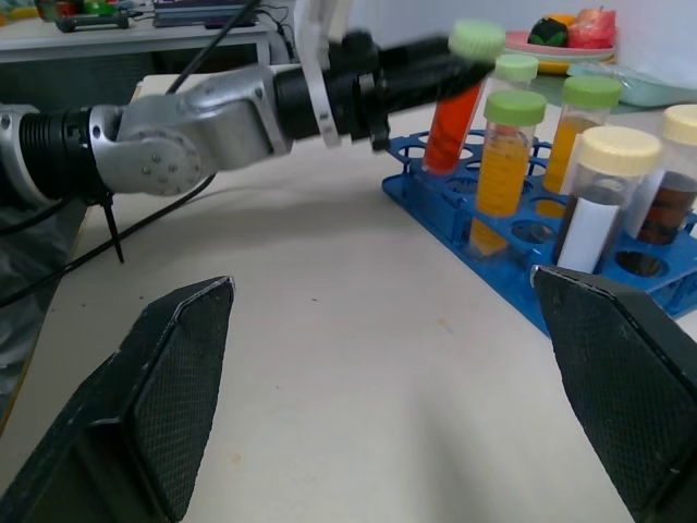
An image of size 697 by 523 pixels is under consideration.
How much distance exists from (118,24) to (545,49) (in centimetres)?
109.7

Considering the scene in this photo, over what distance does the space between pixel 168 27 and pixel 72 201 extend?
1.075m

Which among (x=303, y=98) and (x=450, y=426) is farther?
(x=303, y=98)

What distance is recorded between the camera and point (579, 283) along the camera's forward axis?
8.3 cm

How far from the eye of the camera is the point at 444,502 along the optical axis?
7.23 inches

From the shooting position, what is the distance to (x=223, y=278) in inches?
3.91

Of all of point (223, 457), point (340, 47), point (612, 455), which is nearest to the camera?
point (612, 455)

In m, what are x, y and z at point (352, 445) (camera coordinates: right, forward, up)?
(0.004, 0.206, -0.088)

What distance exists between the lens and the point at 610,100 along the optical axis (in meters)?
0.280

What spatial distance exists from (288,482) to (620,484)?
0.154 metres

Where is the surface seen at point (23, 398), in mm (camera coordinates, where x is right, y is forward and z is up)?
(-177, 235, -75)

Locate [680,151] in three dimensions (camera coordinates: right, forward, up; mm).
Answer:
(188, 238, 62)

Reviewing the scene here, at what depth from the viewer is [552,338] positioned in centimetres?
9.3

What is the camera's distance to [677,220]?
0.845ft

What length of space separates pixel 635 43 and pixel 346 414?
767 mm

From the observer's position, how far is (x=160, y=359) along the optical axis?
6.5 cm

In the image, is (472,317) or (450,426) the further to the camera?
(472,317)

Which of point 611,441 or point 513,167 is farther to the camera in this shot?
point 513,167

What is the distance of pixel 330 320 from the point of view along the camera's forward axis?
27.4 cm

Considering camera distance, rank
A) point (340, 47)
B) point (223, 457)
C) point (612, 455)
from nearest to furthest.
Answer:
point (612, 455) → point (223, 457) → point (340, 47)

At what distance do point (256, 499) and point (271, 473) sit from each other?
13 mm

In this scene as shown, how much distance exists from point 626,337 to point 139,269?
1.035 feet

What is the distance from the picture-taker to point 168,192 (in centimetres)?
30.0
